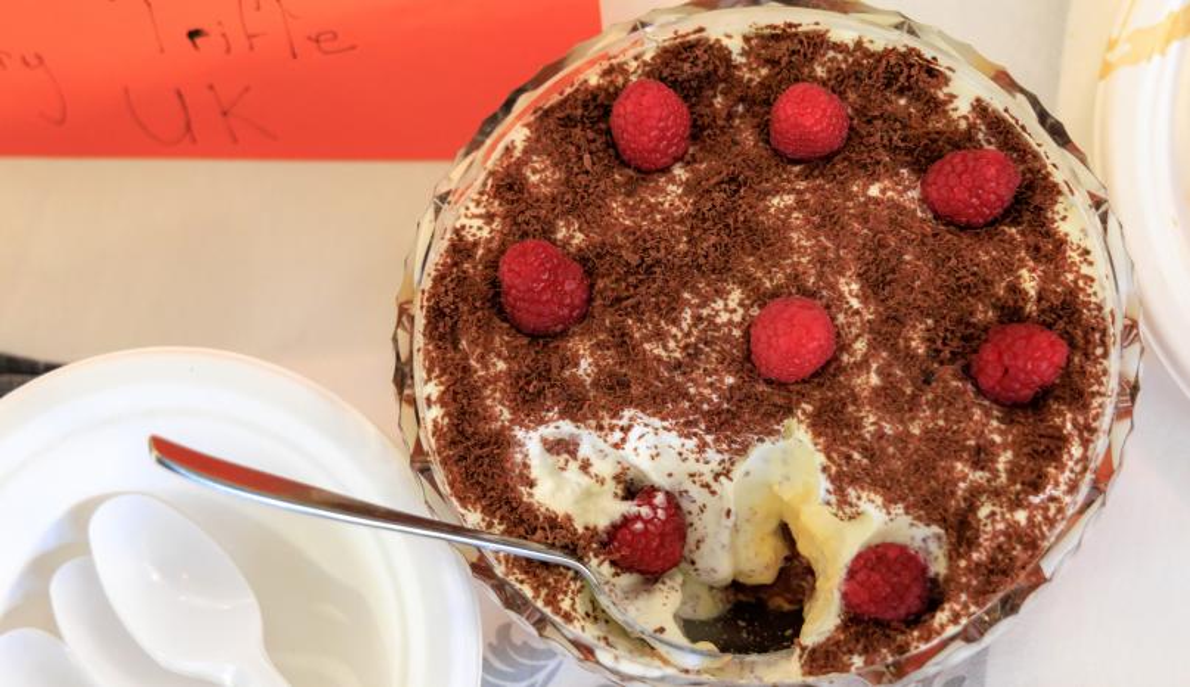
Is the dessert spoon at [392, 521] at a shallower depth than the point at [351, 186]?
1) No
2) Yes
2
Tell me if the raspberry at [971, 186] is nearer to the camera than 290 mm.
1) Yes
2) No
2
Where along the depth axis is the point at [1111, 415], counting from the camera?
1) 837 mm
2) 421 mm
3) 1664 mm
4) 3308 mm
2
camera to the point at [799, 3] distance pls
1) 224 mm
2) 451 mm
2
